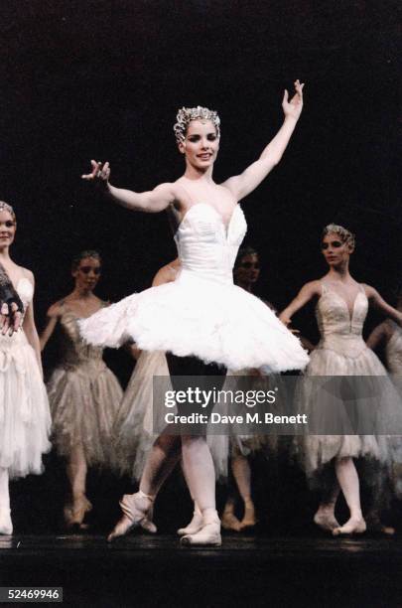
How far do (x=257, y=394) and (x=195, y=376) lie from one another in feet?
3.15

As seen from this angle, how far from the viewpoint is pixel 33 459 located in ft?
28.2

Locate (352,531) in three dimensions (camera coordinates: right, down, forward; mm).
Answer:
(545, 815, 8555)

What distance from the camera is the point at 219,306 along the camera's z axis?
7633 mm

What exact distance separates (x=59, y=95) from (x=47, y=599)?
212cm

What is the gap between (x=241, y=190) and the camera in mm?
8180

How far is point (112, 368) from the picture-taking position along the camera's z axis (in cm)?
913

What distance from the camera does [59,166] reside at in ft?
28.3

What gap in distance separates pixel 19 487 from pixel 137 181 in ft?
3.91

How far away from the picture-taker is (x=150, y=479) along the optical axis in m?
7.71

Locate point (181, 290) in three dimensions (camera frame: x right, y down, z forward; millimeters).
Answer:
(-64, -43, 7711)

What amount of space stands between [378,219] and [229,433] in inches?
37.8

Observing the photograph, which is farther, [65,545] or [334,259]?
[334,259]

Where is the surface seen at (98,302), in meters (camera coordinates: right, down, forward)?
(-0.38, -0.01, 8.96)

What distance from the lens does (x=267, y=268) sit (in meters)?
8.89

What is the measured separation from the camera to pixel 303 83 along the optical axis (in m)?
8.56

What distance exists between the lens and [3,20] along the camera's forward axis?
8.27 meters

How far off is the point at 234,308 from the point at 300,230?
1.30 m

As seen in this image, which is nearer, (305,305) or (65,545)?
(65,545)

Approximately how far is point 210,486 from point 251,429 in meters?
1.16
